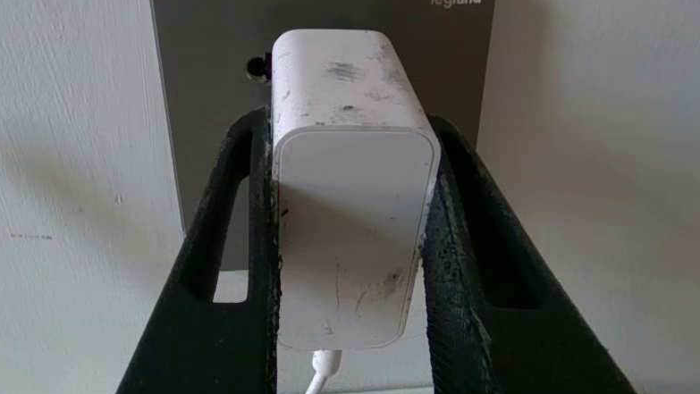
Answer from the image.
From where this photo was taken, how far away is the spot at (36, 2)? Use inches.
The camera is 5.6 inches from the spot at (36, 2).
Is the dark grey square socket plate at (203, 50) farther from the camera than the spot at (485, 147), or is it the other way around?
The spot at (485, 147) is further.
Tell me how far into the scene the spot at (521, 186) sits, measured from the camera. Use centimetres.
Close to 19.0 centimetres.
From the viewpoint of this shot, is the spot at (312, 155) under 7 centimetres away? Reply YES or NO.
NO.
